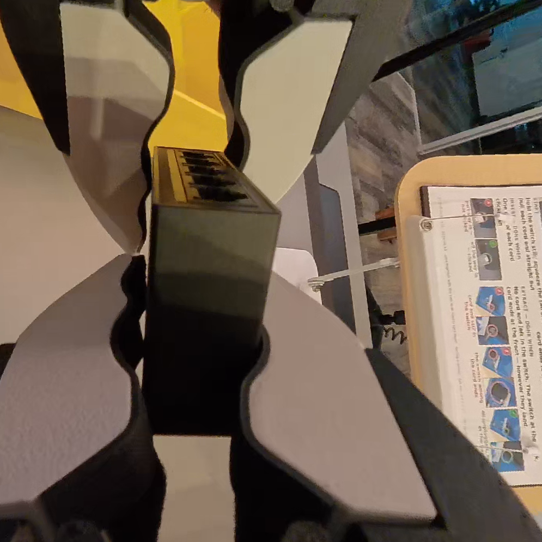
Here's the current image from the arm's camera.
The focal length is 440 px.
Behind the wooden board at column 413, row 256, at a greater camera distance, sits point column 327, row 181, by 28.6 cm.
The wooden board at column 413, row 256 lies at a distance from the switch at column 206, row 285 of about 39.3 cm.
Along the camera's viewing axis, point column 504, row 355 is 45.6 cm out.
Along the camera's viewing axis, the switch at column 206, row 285 is 8.3 cm out.
The scene depth at point column 320, row 150 is 14.6 cm.
Point column 320, row 150 lies at a distance from point column 132, row 380 of about 9.8 cm.
